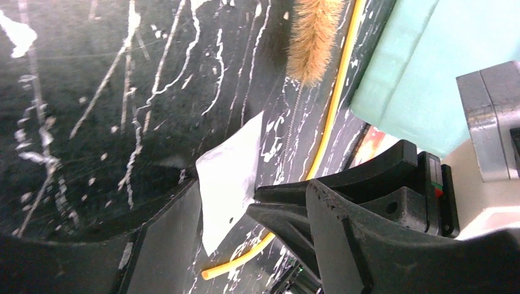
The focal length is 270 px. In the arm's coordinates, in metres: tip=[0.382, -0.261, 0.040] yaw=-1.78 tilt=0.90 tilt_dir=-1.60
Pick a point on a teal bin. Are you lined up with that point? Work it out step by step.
Teal bin: pixel (448, 38)
Where the gripper would land if it went straight down: (222, 163)
Error right in the image ≈ 0.256 m
Error up in the image ≈ 0.022 m
Image right, in the arm's axes = (cos(yaw), sin(yaw)) = (cos(-1.78), sin(-1.78)) = (-0.208, -0.978)
Image up, in the arm's axes = (-sin(yaw), cos(yaw)) = (0.978, -0.208)
Move = error right × image right + error up × image up = 0.256 × (-0.208, -0.978) + 0.022 × (0.978, -0.208) = (-0.032, -0.255) m
Goal = tip + move = (0.382, -0.261) + (-0.032, -0.255) = (0.350, -0.516) m
Distance to move = √((-0.032)² + (-0.255)²) = 0.257 m
Lined up (within 0.02 m)? 0.257 ≥ 0.02, so no
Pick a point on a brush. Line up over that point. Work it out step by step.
Brush: pixel (316, 18)
Where the gripper would land if it went straight down: (222, 163)
Error right in the image ≈ 0.060 m
Error up in the image ≈ 0.072 m
Image right, in the arm's axes = (cos(yaw), sin(yaw)) = (cos(-1.78), sin(-1.78)) = (-0.208, -0.978)
Image up, in the arm's axes = (-sin(yaw), cos(yaw)) = (0.978, -0.208)
Move = error right × image right + error up × image up = 0.060 × (-0.208, -0.978) + 0.072 × (0.978, -0.208) = (0.058, -0.074) m
Goal = tip + move = (0.382, -0.261) + (0.058, -0.074) = (0.440, -0.335) m
Distance to move = √(0.058² + (-0.074)²) = 0.094 m
Lined up before moving (within 0.02 m)? 0.094 ≥ 0.02, so no
